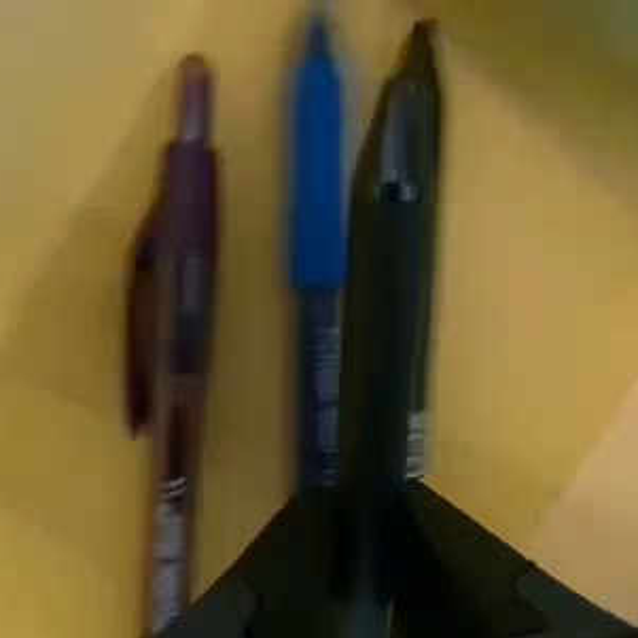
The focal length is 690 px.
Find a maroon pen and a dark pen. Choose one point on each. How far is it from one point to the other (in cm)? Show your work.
Maroon pen: pixel (174, 319), depth: about 11.2 cm
Dark pen: pixel (388, 253), depth: about 9.5 cm
Difference across the image: about 3.3 cm
Depth difference = 11.2 - 9.5 = 1.7 cm
Total distance = sqrt(difference across the image^2 + depth difference^2) = sqrt(3.3^2 + 1.7^2) = 3.7 cm
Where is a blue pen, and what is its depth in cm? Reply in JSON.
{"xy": [316, 253], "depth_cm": 11.2}
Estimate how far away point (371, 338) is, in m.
0.095
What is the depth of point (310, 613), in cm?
6.3
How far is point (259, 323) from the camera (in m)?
0.123
